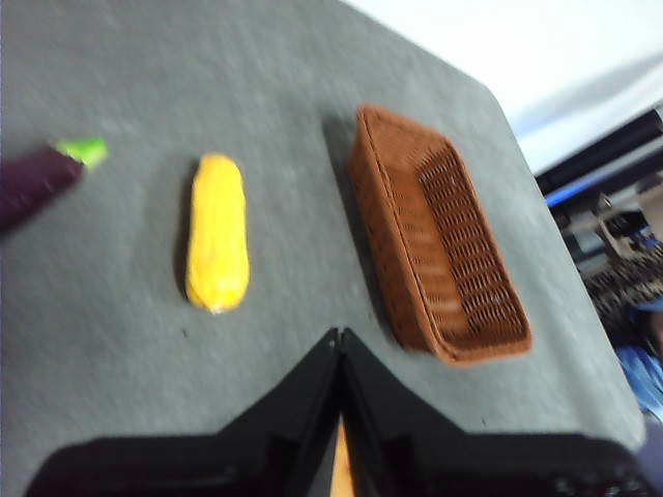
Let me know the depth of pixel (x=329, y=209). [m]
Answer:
Approx. 0.486 m.
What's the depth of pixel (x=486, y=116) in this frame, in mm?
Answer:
Approx. 967 mm.
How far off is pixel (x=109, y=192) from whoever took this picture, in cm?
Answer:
Approx. 32.9 cm.
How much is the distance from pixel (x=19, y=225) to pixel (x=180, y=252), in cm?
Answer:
Approx. 10.4 cm.
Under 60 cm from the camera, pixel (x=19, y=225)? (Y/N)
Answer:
Y.
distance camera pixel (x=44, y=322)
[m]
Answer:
Approx. 0.266 m.
